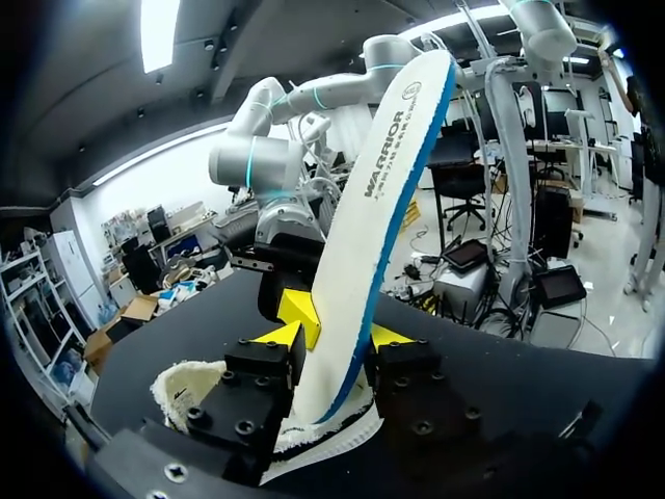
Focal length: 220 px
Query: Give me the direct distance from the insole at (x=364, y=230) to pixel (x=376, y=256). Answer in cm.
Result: approx. 1.9cm
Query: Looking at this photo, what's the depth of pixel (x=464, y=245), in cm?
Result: approx. 108.3cm
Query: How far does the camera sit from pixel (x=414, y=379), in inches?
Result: approx. 2.6in
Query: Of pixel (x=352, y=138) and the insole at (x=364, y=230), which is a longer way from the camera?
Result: pixel (x=352, y=138)
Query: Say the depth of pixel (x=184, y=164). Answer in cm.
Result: approx. 357.2cm
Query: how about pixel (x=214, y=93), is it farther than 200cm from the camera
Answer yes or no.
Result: yes
